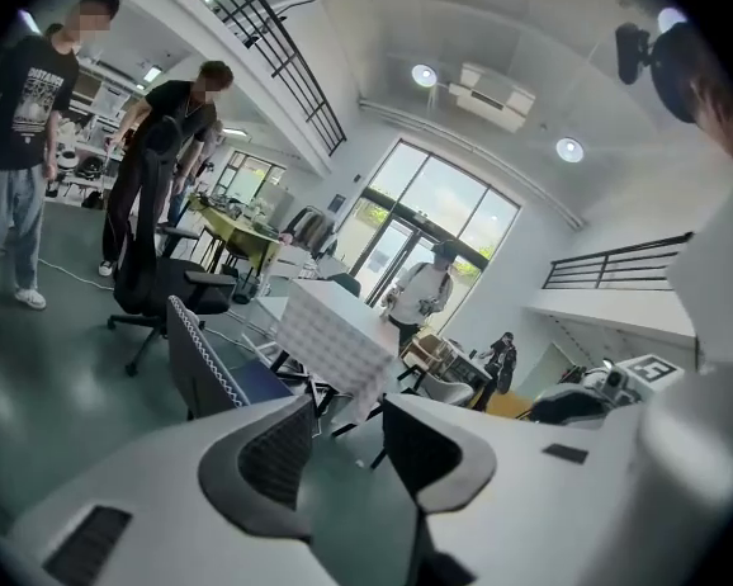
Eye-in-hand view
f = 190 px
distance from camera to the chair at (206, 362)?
About 21 cm.
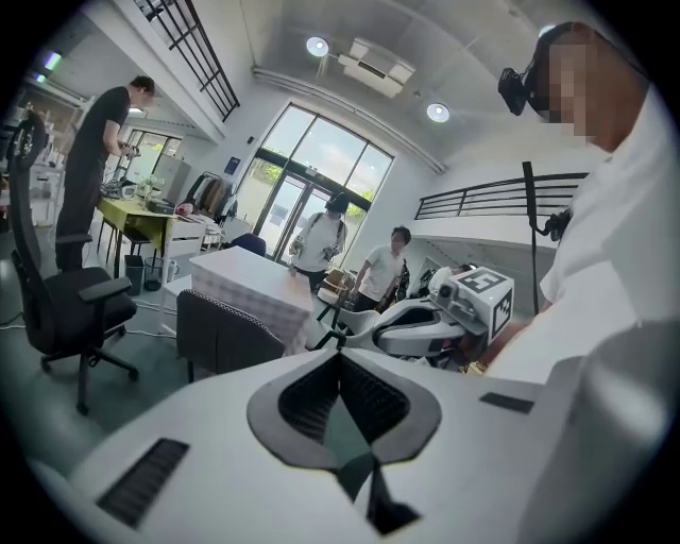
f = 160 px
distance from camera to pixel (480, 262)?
About 334 cm.
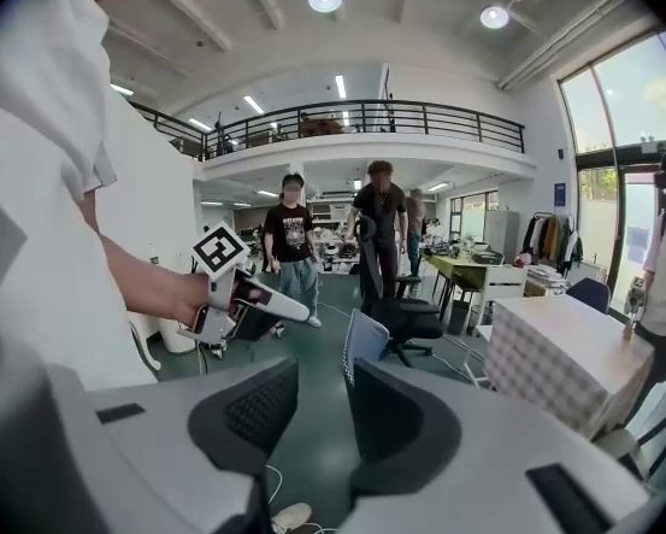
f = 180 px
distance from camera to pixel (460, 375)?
About 112 cm.
